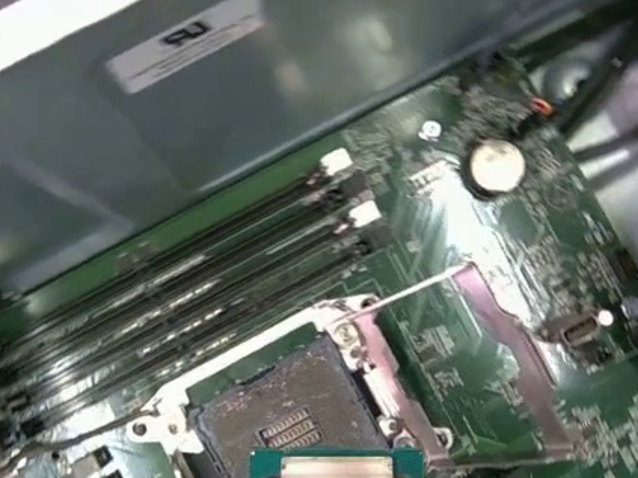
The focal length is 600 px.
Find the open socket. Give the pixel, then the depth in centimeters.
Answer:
[281, 428], 21.2 centimeters

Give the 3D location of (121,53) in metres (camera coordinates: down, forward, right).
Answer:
(-0.032, 0.105, -0.034)

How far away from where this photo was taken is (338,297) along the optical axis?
22.0 centimetres

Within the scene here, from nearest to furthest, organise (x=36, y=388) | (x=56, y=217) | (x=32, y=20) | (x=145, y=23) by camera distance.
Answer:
(x=32, y=20) → (x=145, y=23) → (x=56, y=217) → (x=36, y=388)

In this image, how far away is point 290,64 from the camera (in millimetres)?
151

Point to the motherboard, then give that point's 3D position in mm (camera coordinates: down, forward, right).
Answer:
(484,299), at (23, 224, 62)

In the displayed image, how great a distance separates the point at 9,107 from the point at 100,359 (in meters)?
0.131

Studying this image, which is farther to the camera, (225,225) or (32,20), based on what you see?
(225,225)

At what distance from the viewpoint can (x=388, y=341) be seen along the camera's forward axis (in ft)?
0.723

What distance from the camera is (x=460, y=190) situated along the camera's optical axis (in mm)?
229

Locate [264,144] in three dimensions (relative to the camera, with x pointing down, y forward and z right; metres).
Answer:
(-0.032, 0.207, -0.019)

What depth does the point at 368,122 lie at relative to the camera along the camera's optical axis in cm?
23.0

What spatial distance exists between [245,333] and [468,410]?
0.087m

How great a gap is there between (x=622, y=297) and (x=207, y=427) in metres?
0.163

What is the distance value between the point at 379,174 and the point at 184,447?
0.123 metres

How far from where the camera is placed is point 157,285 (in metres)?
0.216

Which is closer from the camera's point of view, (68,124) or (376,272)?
(68,124)

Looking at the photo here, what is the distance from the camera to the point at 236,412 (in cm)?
21.1

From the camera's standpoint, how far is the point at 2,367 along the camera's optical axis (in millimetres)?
208
